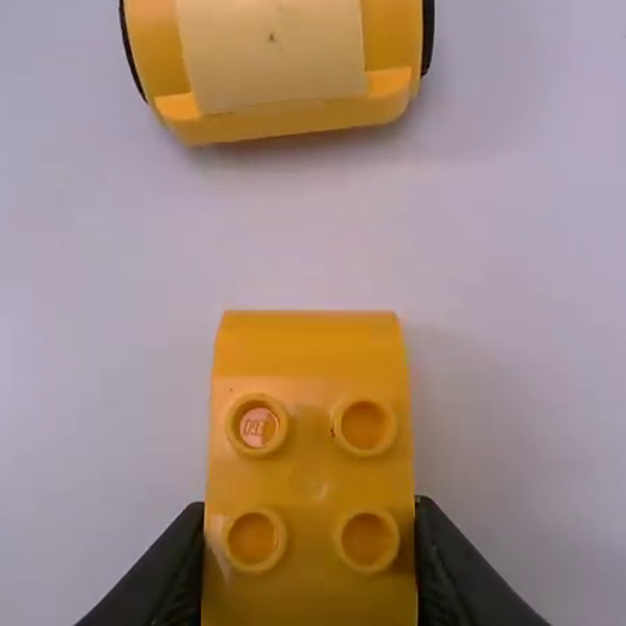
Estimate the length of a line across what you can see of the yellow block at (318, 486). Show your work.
Physical size ≈ 3.0 cm
Opposite edges: (207, 486), (412, 486)
Size in the image = 412 - 207 = 205 px
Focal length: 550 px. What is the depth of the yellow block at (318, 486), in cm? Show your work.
Depth = focal length × physical size / size in the image = 550 × 3.0 / 205 = 8.0 cm
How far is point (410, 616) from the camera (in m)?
0.079
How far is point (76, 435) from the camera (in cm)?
11.5
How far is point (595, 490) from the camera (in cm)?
10.2
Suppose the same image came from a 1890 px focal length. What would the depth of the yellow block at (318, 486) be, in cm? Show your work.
Depth = focal length × physical size / size in the image = 1890 × 3.0 / 205 = 27.7 cm
